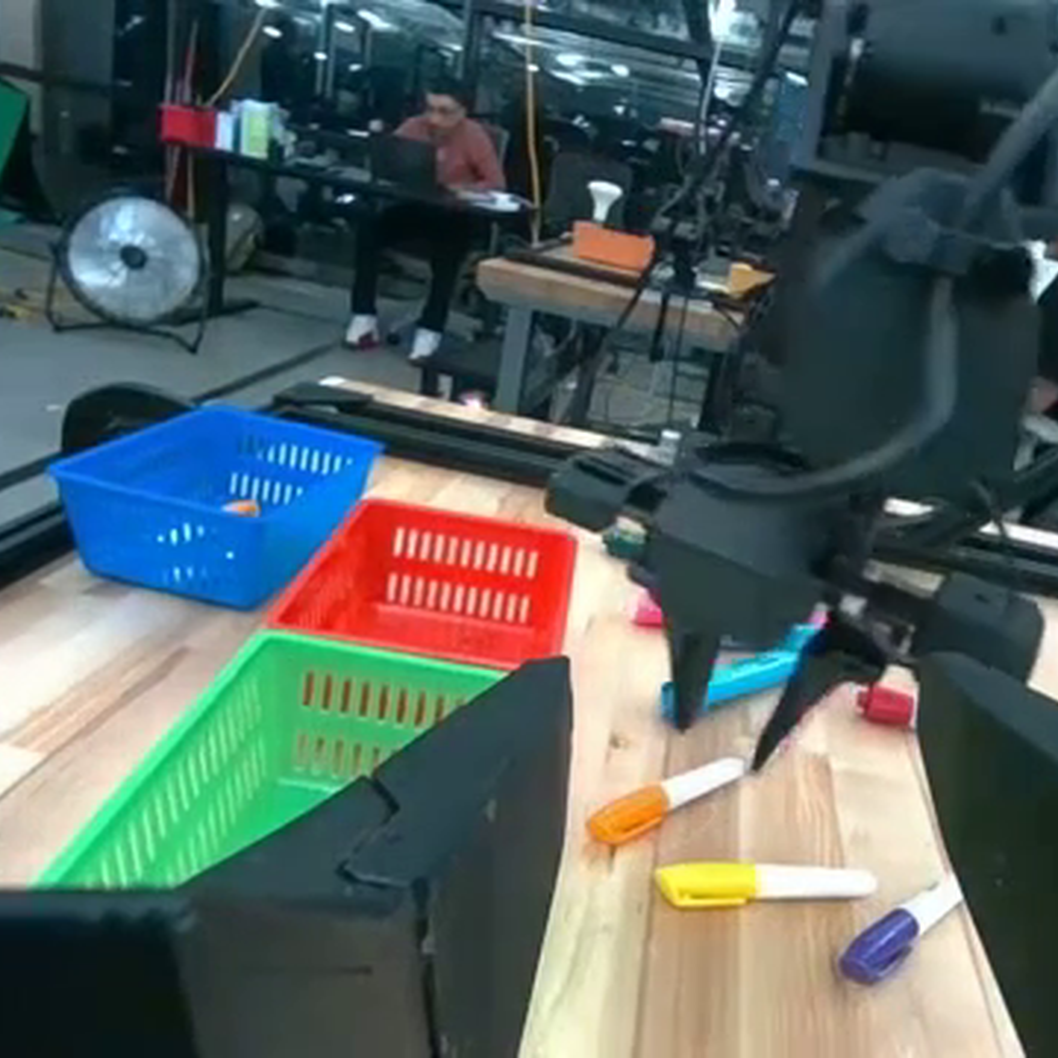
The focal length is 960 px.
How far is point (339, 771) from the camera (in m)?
0.36
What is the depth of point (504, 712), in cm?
8.8
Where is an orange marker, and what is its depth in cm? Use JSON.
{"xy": [633, 812], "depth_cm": 37.9}
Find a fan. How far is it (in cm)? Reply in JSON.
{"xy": [127, 251], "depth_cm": 350.6}
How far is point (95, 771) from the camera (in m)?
0.35
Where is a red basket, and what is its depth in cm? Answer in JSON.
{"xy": [430, 583], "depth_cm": 50.9}
